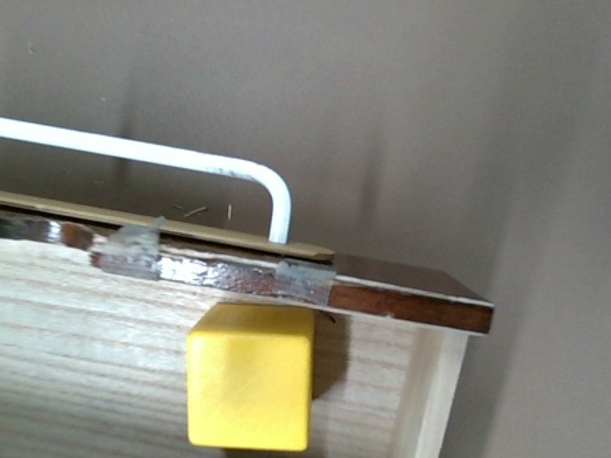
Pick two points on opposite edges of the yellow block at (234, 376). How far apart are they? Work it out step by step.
Physical size ≈ 5.1 cm
Edge pixels: (186, 374), (312, 380)
Size in pixels = √((312 − 186)² + (380 − 374)²) = 126 px
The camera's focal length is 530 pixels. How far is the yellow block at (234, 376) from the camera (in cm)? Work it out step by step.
Distance from the camera = focal length × physical size / size in pixels = 530 × 5.1 / 126 = 21.5 cm
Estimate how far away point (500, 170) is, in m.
0.348
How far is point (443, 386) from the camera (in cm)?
20.7
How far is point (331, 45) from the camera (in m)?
0.336
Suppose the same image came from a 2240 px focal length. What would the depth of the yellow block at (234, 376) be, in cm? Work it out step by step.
Distance from the camera = focal length × physical size / size in pixels = 2240 × 5.1 / 126 = 90.7 cm
